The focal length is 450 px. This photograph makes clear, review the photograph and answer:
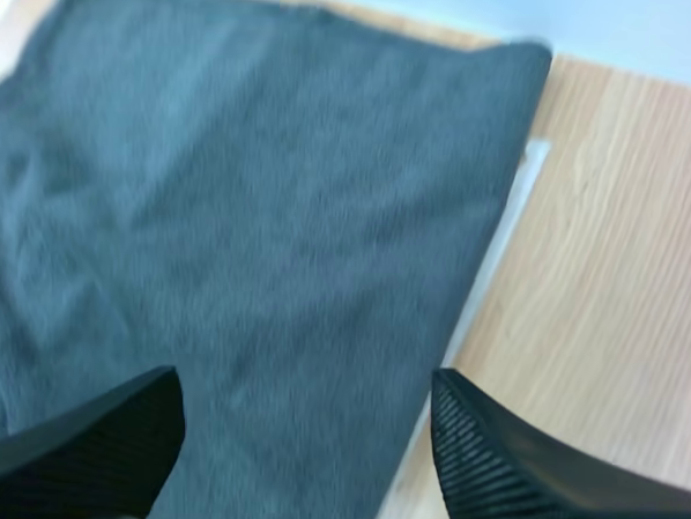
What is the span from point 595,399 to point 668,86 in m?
0.151

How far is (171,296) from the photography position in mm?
243

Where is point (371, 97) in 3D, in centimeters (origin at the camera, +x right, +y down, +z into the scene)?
(1.4, -8.7, 24.1)

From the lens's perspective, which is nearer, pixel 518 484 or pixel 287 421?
pixel 518 484

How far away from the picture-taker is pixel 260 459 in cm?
20.8

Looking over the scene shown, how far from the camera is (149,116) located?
0.896 feet

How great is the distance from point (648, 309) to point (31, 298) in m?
0.321

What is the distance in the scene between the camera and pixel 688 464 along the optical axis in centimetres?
17.2

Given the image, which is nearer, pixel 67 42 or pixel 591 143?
pixel 591 143

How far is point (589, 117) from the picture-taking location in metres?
0.211

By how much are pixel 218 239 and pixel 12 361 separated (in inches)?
5.16

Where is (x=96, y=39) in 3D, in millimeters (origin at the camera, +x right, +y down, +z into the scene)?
(-161, -142, 293)

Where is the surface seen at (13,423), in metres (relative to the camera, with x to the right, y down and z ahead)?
(-0.175, 0.087, 0.238)

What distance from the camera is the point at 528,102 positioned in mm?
219

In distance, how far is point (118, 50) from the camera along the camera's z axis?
28.9 centimetres

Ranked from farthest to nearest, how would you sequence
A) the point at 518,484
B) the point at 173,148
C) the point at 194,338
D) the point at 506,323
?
the point at 173,148 → the point at 194,338 → the point at 506,323 → the point at 518,484

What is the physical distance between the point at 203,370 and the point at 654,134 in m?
0.246

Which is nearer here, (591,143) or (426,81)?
(591,143)

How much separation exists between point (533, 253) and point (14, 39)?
36.4cm

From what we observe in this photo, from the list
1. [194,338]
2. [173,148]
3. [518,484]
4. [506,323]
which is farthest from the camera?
[173,148]

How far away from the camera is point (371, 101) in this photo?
240 mm

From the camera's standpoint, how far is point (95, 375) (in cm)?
24.3
